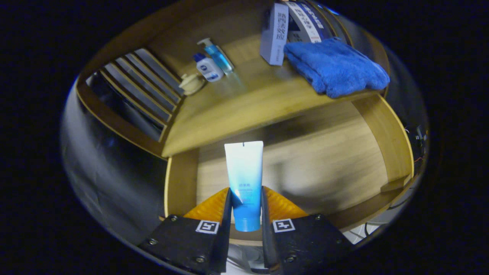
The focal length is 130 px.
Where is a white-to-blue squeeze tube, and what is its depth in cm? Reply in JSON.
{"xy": [244, 175], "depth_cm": 12.2}
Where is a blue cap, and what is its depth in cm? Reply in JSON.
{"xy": [198, 57], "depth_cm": 27.2}
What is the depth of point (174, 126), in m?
0.317
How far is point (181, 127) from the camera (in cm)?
29.6
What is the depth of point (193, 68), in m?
0.373
